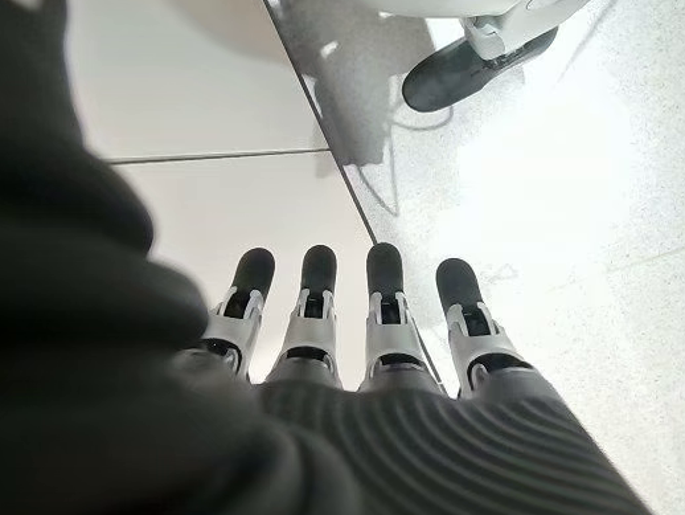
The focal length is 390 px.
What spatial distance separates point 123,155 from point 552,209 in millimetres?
521

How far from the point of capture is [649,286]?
533 millimetres

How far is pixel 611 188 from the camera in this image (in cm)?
51.7

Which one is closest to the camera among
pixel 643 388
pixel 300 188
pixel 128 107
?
pixel 128 107

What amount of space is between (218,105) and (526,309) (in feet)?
1.635

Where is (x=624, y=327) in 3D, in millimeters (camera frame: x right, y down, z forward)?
(382, 95, 556)

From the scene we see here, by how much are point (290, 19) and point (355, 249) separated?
1.182 feet

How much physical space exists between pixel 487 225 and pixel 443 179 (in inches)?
3.54

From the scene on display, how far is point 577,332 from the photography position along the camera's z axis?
57.6 centimetres

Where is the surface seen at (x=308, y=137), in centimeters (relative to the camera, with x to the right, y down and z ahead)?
(-3.9, -14.0, 46.0)

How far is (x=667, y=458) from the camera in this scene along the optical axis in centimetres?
58.6

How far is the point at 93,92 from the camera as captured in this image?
19.6 cm

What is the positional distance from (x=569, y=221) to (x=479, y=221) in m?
0.110

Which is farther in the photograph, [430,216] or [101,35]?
[430,216]

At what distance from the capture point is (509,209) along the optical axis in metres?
0.560

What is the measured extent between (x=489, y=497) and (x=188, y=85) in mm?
302

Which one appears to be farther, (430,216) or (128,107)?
(430,216)

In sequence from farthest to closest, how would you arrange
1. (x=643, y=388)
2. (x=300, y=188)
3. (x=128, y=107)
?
(x=643, y=388)
(x=300, y=188)
(x=128, y=107)

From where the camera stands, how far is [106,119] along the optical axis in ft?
0.647

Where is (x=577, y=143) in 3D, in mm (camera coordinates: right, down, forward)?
(293, -142, 516)

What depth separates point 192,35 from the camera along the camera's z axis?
0.308m

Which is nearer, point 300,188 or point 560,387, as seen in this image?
point 300,188

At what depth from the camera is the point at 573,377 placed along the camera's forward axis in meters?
0.595
